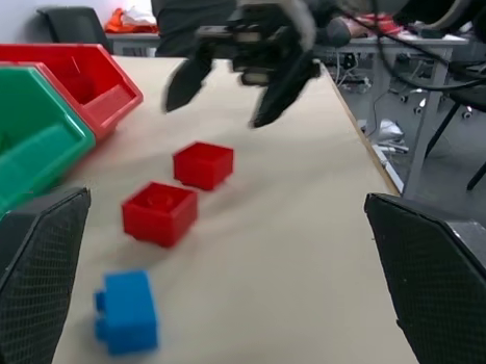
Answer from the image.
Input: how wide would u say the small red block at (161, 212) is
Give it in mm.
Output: about 42 mm
